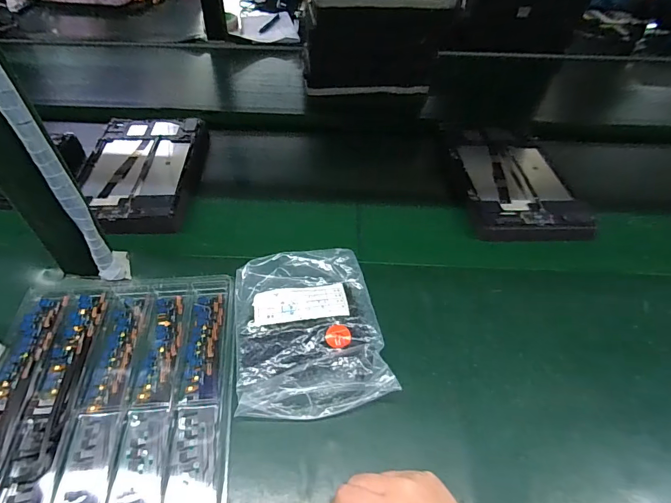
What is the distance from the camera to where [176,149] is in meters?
0.570

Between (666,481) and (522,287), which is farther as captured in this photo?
(522,287)

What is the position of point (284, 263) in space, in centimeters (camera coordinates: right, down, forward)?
(-5.8, 1.3, 42.6)

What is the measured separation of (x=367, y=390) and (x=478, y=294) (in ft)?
0.599

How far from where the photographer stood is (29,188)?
0.327m

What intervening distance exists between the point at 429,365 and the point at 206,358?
220 mm

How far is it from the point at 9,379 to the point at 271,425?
0.247 meters

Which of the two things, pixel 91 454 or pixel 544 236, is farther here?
pixel 544 236

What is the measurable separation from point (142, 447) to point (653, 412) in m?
0.461

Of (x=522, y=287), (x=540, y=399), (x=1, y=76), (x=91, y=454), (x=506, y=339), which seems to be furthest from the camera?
(x=522, y=287)

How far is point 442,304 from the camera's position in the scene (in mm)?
433

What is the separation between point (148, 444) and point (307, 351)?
157 mm

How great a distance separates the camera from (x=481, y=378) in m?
0.384

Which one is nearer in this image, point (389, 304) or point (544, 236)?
point (389, 304)

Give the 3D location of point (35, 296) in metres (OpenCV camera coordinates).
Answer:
(-0.325, 0.048, 0.392)

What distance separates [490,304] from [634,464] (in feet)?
0.567

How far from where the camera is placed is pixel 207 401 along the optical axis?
344 mm

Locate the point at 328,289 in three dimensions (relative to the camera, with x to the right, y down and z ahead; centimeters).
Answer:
(-0.9, 4.1, 41.5)

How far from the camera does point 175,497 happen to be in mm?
295

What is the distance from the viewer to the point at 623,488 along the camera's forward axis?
33.3cm

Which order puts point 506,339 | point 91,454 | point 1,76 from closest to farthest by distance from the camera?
1. point 1,76
2. point 91,454
3. point 506,339

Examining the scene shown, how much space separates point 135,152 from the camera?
22.21 inches

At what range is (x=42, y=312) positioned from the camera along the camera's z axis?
0.380 m
